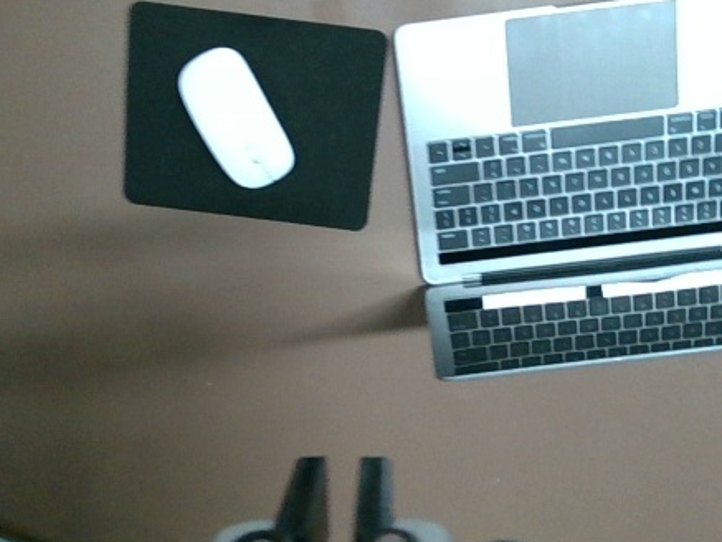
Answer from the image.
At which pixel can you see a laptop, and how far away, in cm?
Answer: (595, 180), 51 centimetres
